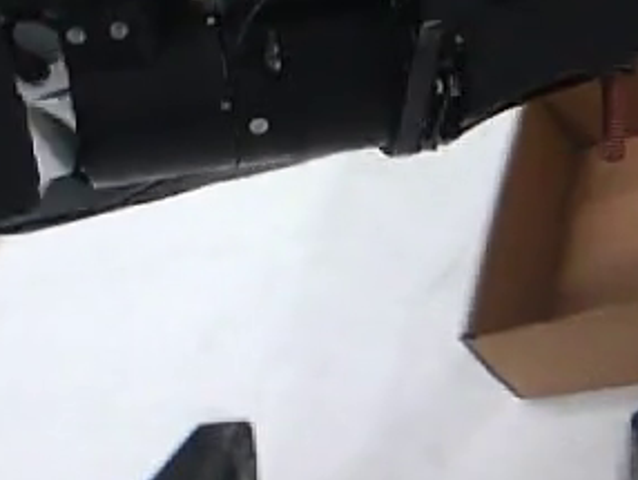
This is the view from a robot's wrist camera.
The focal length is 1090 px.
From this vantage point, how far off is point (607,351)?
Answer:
0.432 m
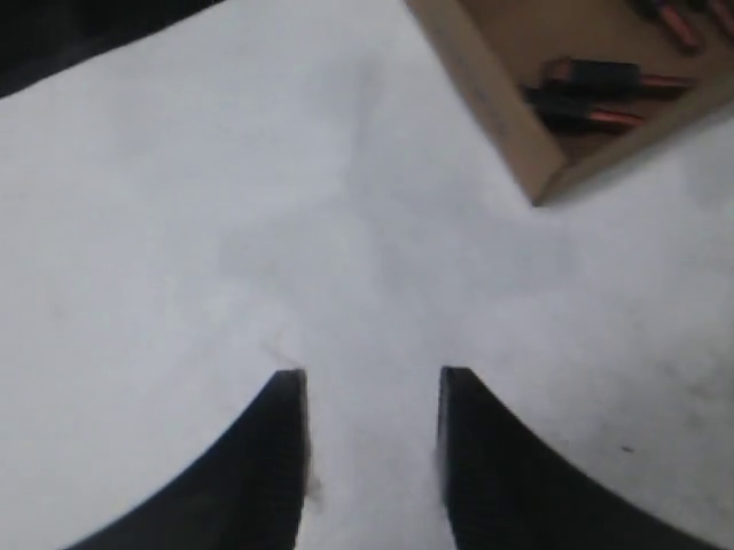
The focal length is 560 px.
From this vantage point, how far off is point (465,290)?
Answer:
0.283 m
